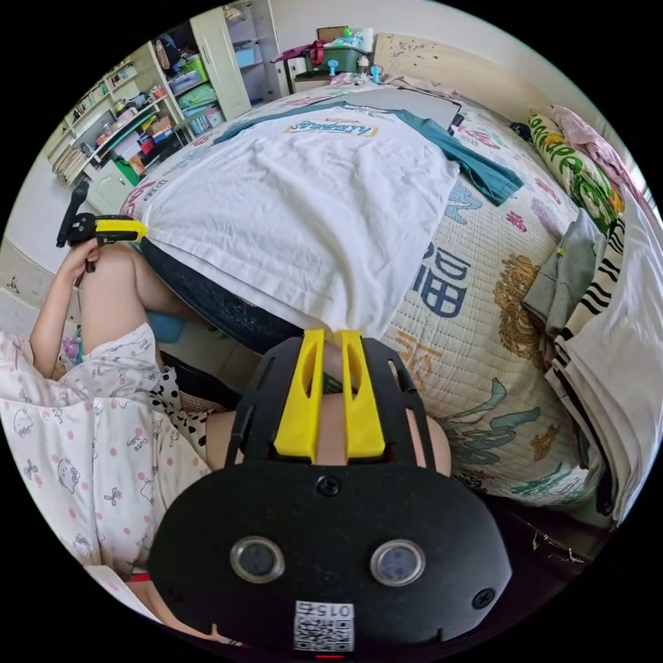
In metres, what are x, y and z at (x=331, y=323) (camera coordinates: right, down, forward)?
(0.000, -0.019, 0.226)

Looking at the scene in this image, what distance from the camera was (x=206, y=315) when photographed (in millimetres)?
259

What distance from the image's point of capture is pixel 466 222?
0.254 metres

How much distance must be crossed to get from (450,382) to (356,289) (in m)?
0.169

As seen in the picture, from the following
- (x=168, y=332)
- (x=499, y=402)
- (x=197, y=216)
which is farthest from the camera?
(x=168, y=332)

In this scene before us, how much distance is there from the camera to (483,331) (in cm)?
21.6

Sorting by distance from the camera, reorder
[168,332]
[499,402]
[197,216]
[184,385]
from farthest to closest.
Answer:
[168,332], [184,385], [197,216], [499,402]

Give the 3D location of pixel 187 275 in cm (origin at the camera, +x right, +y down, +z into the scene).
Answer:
(-24.3, -10.8, 26.7)

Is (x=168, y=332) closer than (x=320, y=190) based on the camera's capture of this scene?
No

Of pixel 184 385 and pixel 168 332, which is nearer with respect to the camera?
pixel 184 385

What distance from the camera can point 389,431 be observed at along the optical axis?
6.4 cm

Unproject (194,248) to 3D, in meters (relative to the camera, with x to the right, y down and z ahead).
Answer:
(-0.237, -0.159, 0.268)

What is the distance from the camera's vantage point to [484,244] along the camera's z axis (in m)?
0.243

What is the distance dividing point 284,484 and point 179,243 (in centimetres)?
42.0

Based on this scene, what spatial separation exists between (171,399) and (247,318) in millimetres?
399

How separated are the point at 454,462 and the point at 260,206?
1.862 ft

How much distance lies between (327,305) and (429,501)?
21.3cm

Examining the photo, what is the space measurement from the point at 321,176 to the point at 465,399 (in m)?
0.410

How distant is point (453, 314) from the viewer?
22.5cm

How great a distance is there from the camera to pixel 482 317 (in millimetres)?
219

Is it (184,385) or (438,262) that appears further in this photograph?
(184,385)

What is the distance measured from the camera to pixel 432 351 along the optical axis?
22.6cm

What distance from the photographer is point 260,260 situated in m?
0.249
